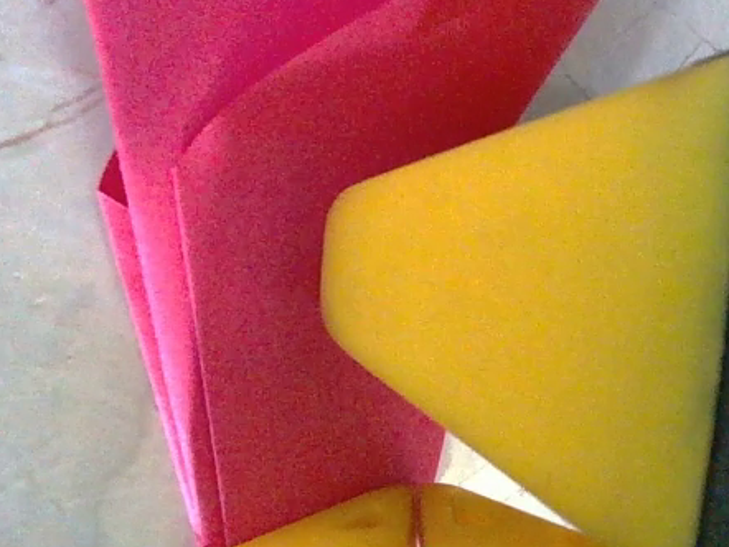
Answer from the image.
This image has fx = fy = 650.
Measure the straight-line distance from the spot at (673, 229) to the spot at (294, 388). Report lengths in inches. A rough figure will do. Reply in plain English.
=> 2 inches
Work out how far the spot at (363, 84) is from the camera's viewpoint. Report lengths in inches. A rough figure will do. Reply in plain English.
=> Depth: 3 inches.
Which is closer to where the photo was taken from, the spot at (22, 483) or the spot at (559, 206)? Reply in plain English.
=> Going with the spot at (559, 206).
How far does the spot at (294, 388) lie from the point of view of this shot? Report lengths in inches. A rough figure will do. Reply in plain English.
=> About 3 inches from the camera.
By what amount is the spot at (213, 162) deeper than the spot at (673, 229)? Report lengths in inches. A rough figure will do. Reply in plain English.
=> The gap is 1 inch.
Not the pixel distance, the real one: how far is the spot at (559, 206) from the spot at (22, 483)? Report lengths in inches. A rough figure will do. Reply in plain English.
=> Just about 2 inches.
